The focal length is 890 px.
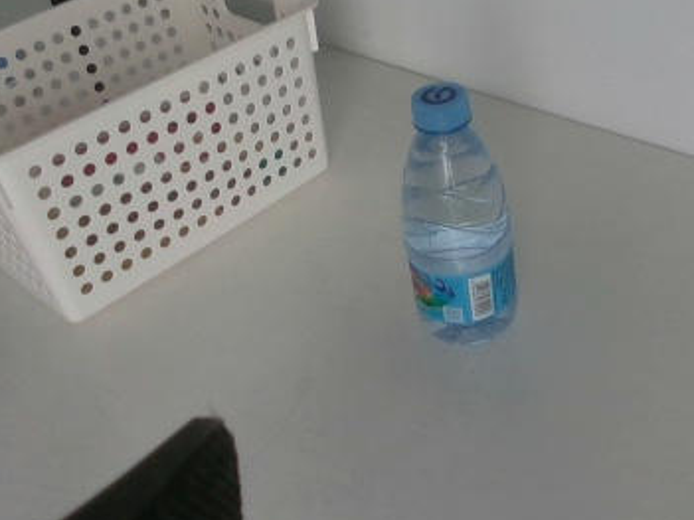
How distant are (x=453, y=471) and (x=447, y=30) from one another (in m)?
0.41

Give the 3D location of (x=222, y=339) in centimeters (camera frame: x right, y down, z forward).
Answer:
(-8.4, 5.4, 62.3)

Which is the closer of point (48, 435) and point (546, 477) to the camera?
point (546, 477)

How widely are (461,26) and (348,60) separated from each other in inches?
7.72

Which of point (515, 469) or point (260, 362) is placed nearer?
point (515, 469)

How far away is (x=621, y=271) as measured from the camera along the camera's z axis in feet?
1.95

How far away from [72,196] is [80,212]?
14 millimetres

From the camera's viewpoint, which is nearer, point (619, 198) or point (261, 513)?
point (261, 513)

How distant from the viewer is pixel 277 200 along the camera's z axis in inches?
28.96

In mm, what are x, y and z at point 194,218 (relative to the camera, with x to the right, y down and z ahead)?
(-108, -30, 655)

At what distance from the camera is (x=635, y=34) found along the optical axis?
0.63m

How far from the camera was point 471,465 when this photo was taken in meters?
0.50

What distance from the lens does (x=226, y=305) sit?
2.126 feet

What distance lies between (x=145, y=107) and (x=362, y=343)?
0.20 metres

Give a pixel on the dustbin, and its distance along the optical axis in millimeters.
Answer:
(109,129), 562 millimeters

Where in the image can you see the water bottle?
(457, 226)

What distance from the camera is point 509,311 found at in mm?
547

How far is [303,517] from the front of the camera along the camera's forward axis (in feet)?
1.63

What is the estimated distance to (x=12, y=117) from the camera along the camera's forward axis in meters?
0.70
